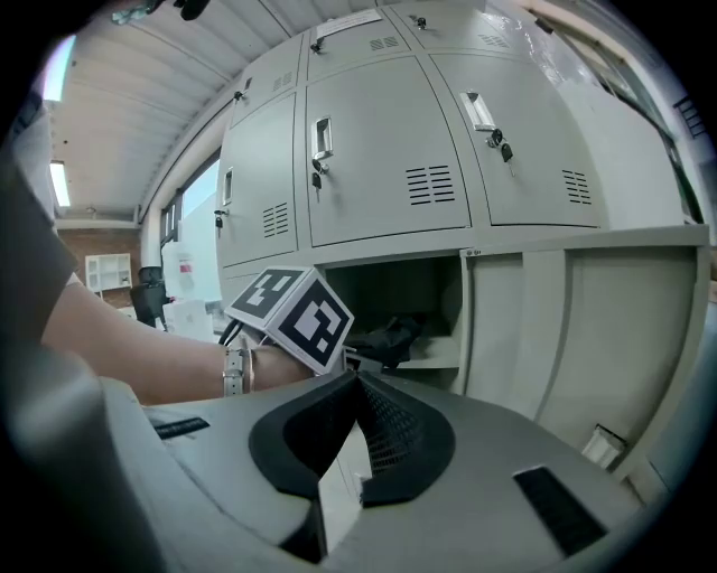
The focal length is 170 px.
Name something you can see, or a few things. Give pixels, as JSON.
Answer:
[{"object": "umbrella", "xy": [392, 335]}, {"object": "locker door", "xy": [584, 325]}]

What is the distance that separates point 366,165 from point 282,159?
18.8 cm

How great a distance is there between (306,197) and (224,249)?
0.271m

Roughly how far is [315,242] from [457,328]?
0.342 meters

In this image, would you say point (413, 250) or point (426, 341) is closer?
point (413, 250)

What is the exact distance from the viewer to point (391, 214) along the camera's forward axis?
0.244 m

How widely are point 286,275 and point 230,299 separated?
367mm

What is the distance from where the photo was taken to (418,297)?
0.632 m

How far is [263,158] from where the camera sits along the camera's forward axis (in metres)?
0.300

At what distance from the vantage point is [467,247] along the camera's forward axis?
218mm

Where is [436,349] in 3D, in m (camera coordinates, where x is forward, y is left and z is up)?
(0.336, -0.167, -0.141)

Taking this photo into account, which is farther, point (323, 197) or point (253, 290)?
point (323, 197)

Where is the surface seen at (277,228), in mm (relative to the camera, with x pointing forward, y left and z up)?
(307, 163, 112)

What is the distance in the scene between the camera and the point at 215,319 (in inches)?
60.96

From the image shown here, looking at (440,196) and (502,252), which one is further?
(440,196)

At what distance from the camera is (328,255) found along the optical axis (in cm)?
28.1

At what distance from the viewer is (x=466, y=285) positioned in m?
0.222

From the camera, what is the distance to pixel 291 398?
0.230 feet
